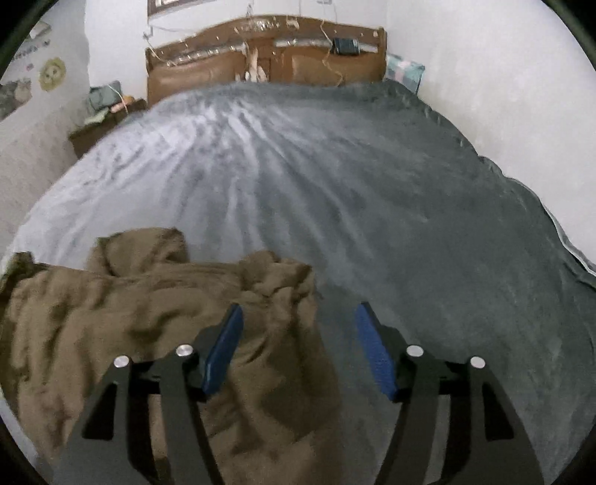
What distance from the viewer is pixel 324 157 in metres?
0.510

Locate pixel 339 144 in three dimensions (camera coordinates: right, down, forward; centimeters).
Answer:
(10.8, -27.6, 56.9)

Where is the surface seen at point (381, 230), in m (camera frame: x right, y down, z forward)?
(0.129, -0.026, 0.345)

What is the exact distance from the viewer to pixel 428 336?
225 mm

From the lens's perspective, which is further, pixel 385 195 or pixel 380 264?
pixel 385 195

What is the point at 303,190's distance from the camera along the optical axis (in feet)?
1.381

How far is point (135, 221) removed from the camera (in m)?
0.363

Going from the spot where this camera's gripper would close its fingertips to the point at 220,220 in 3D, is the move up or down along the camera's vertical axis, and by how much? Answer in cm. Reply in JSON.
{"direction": "up", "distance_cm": 8.0}

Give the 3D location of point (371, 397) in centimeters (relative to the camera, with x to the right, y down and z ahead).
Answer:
(7.2, 15.1, 18.7)

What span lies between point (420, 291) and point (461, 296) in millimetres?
69

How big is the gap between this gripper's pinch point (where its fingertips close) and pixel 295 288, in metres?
0.061

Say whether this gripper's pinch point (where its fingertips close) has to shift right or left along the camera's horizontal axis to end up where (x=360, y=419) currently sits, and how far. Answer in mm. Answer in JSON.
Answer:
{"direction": "right", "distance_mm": 58}

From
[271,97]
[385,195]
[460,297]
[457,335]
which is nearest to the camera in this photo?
[457,335]

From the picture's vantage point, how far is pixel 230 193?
0.418m

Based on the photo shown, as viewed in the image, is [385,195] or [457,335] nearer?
[457,335]

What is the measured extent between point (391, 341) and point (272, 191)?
376 mm

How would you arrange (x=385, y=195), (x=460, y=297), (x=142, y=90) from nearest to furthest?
(x=460, y=297)
(x=385, y=195)
(x=142, y=90)

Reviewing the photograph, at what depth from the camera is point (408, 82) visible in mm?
945

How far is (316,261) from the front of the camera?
307mm

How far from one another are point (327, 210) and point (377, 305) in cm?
18.4

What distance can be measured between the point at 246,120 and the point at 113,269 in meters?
0.700

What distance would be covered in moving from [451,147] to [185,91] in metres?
1.442

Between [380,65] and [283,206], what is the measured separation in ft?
4.827

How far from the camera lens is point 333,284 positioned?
0.282 m

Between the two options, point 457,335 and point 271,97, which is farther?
point 271,97

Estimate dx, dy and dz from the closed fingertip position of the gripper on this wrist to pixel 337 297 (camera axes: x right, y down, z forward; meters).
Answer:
(0.045, 0.024, 0.141)

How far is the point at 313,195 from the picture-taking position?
40.9 cm
